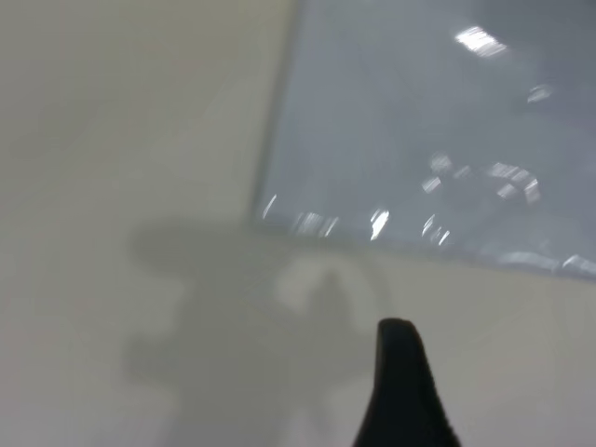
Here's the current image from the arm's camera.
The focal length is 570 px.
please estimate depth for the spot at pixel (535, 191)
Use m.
0.383 meters.
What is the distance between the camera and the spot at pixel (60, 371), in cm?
That's 34.4 centimeters.
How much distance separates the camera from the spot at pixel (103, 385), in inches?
I'd say 13.6 inches.
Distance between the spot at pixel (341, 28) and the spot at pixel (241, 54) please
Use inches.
Best guess: 2.7 inches.
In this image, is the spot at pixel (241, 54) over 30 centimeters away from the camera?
Yep.
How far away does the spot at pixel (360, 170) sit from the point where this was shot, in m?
Roughly 0.373 meters.
